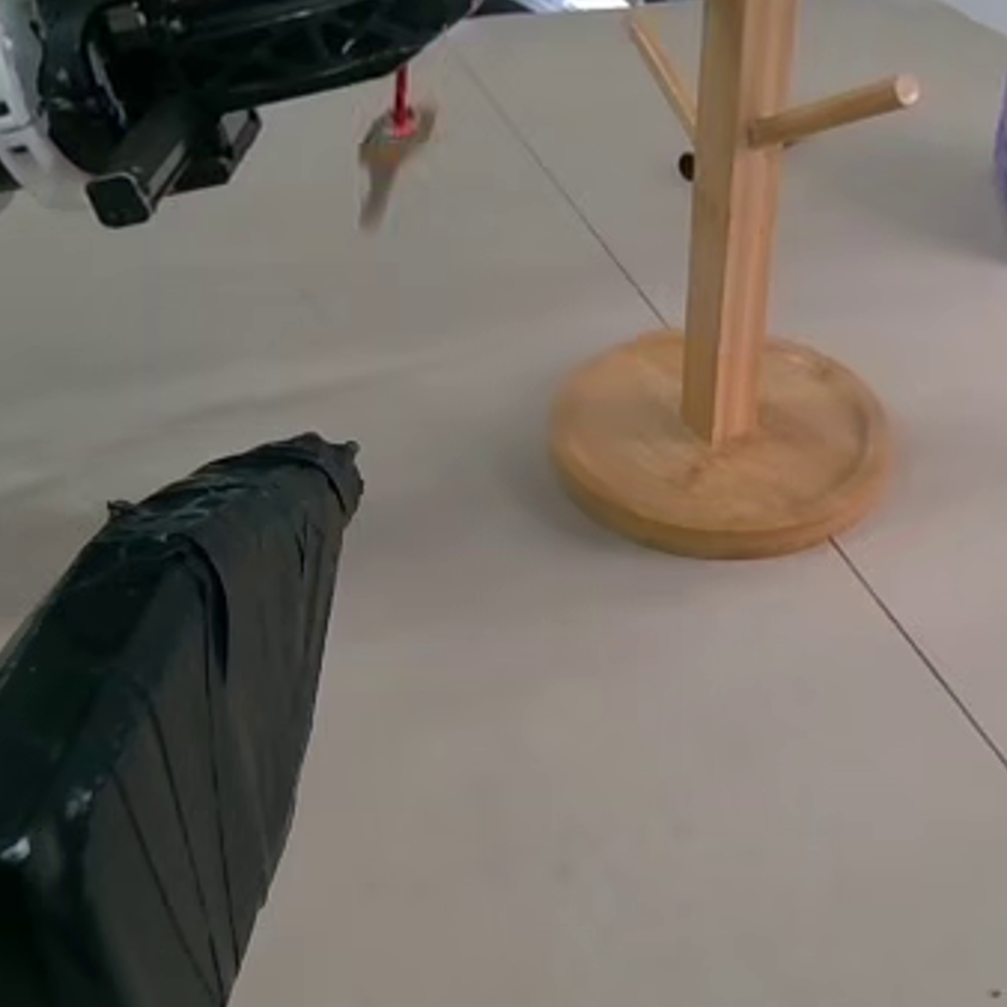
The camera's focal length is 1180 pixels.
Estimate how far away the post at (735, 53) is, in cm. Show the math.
Actual size: about 2.5 cm
Edges: (704, 52), (790, 57)
Apparent size = sqrt((790 - 704)^2 + (57 - 52)^2) = 86 px
Distance from the camera = focal length * actual size / apparent size = 1180 * 2.5 / 86 = 34.3 cm
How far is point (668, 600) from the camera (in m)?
0.37
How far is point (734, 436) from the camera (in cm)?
41.9
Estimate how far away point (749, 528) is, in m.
0.38
